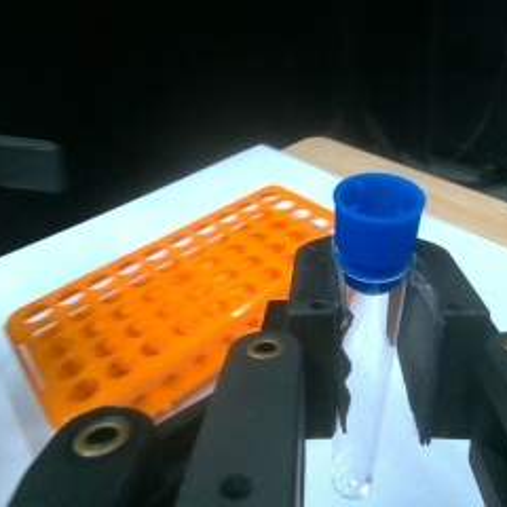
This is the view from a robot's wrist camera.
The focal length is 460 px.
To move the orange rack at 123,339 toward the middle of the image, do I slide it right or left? right
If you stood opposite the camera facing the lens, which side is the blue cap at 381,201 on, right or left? left
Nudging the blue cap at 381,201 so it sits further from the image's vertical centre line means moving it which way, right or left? right
